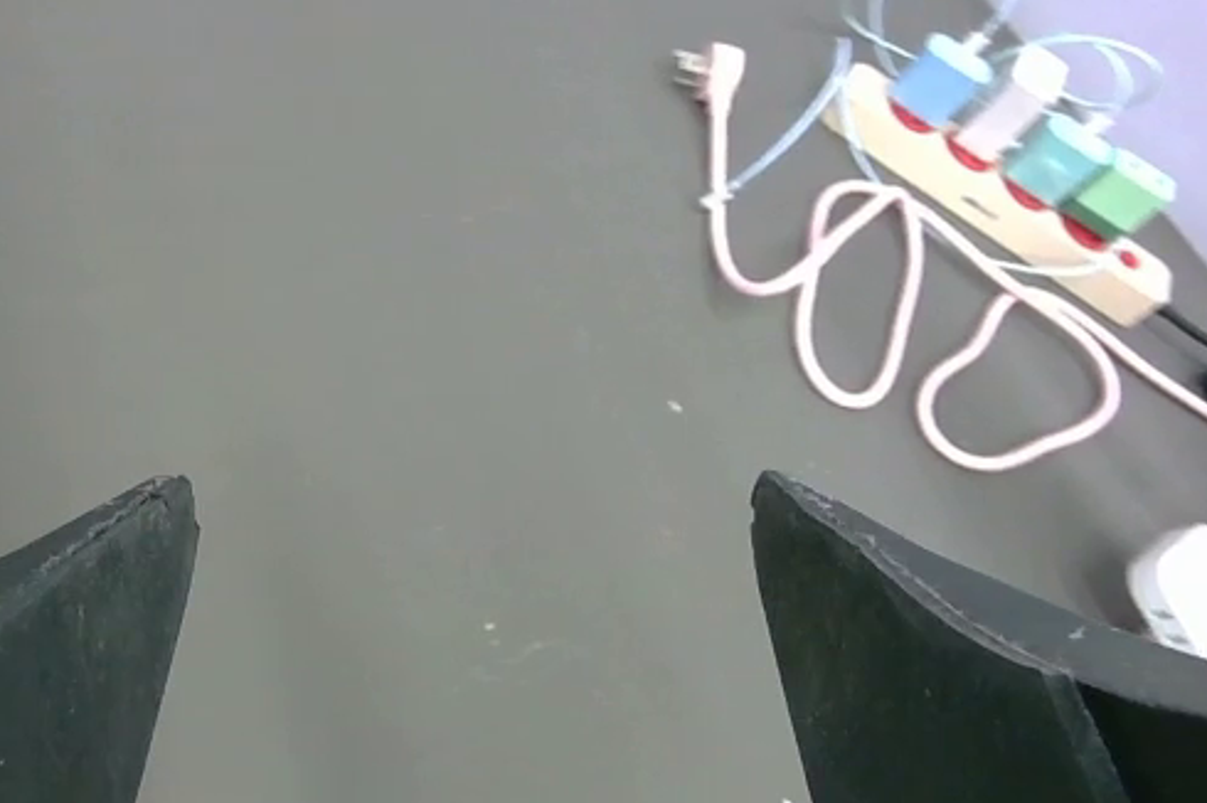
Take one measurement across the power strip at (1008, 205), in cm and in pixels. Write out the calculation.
True size ≈ 24.5 cm
Edges: (841, 93), (1158, 305)
Size in the image = √((1158 − 841)² + (305 − 93)²) = 381 px
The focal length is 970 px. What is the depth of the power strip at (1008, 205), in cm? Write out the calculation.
Depth = focal length × true size ÷ size in the image = 970 × 24.5 ÷ 381 = 62.4 cm
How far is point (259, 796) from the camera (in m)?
0.328
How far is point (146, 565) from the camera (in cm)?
13.0
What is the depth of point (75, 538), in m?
0.115
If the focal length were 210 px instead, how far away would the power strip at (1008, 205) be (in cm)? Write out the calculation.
Depth = focal length × true size ÷ size in the image = 210 × 24.5 ÷ 381 = 13.5 cm
